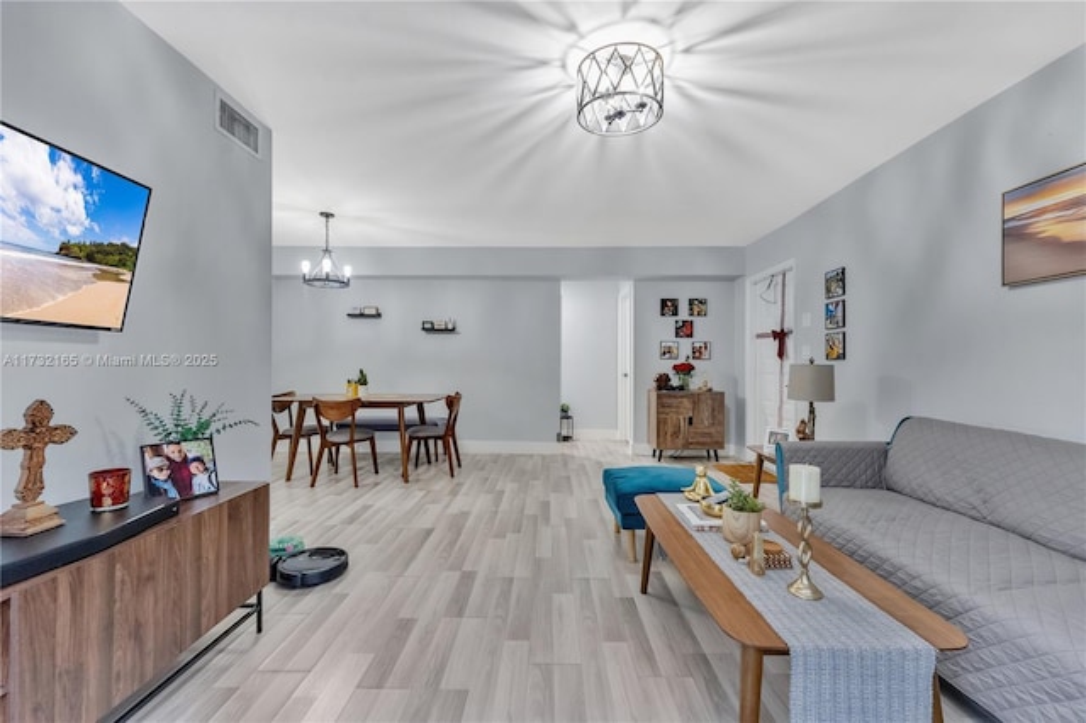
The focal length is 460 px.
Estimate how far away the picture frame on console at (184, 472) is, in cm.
183.1
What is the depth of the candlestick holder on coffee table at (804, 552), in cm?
151.0
